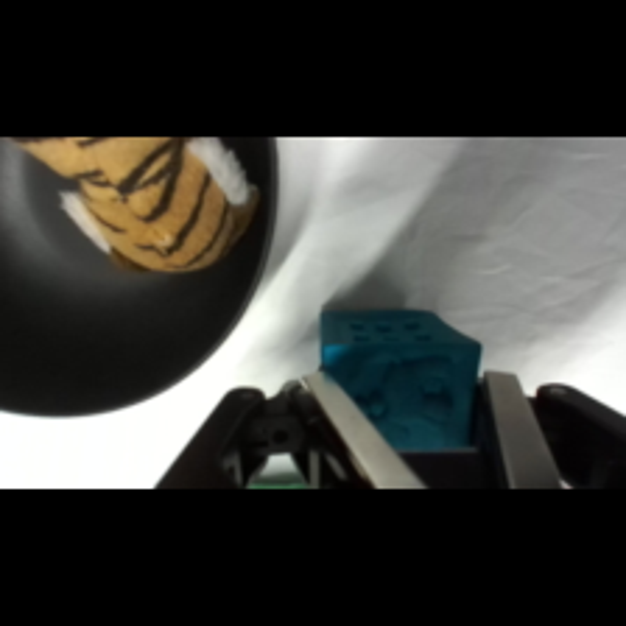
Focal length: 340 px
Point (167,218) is 59 millimetres above the tabletop.
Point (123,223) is 60 millimetres above the tabletop.
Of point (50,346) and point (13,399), point (13,399) is higher.
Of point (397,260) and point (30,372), point (397,260) is lower.
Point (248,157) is 40 millimetres above the tabletop.
